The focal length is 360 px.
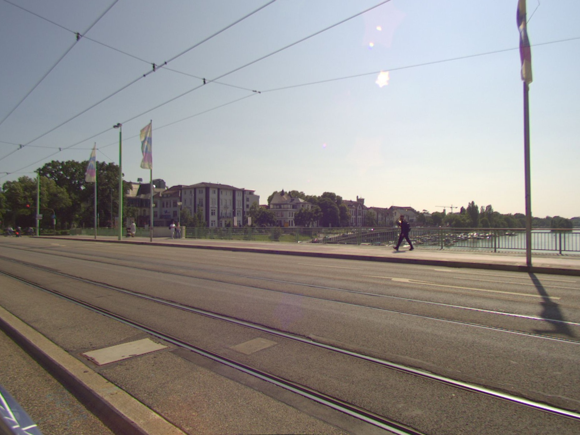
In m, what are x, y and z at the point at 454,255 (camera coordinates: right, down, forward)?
(7.29, 1.62, 16.18)

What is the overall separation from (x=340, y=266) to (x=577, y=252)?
33.9 ft

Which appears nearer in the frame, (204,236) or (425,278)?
(425,278)

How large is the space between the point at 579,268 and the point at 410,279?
5.97 metres

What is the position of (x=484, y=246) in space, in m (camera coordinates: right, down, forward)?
(9.40, 1.38, 17.63)

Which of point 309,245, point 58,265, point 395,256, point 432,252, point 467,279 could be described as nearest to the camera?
point 467,279

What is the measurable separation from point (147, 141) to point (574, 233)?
2849 cm

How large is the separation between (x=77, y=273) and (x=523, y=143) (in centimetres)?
1487

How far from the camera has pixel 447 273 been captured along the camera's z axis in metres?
11.5

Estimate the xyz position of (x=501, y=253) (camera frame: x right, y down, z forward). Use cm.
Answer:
(943, 157, 1623)

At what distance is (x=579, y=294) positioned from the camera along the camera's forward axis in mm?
7750

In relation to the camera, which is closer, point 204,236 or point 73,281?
point 73,281

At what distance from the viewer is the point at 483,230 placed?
17.6m

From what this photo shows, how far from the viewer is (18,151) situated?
57.7ft

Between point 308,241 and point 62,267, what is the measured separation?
15.7 metres

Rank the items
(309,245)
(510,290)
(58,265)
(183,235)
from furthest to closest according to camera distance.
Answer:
1. (183,235)
2. (309,245)
3. (58,265)
4. (510,290)

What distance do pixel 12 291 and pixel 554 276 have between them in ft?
47.4

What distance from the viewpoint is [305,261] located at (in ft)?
50.9

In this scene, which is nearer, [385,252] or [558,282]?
[558,282]

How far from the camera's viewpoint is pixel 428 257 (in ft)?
49.5

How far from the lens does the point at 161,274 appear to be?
10334mm

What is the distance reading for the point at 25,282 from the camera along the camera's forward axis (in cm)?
900

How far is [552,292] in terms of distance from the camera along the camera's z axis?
26.3ft
